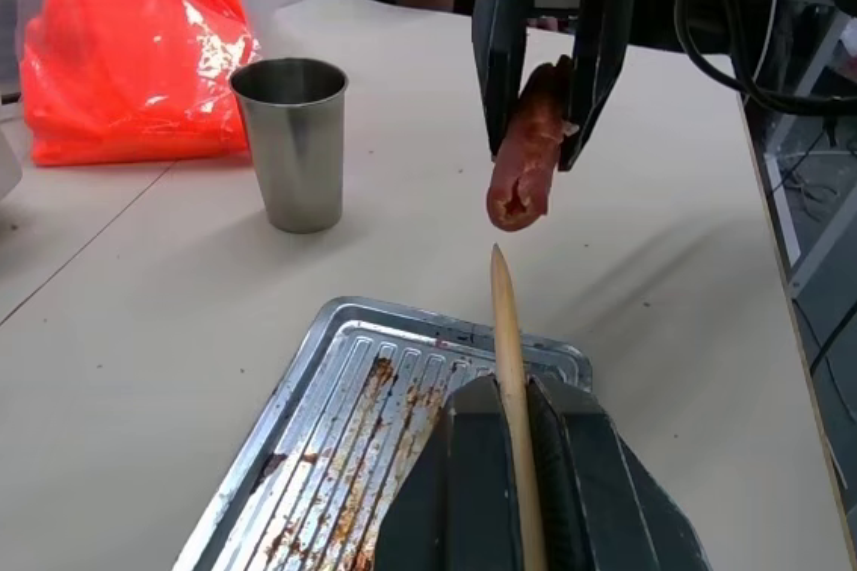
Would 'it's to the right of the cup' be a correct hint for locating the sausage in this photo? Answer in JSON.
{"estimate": "yes"}
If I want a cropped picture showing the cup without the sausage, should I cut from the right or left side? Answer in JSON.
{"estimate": "right"}
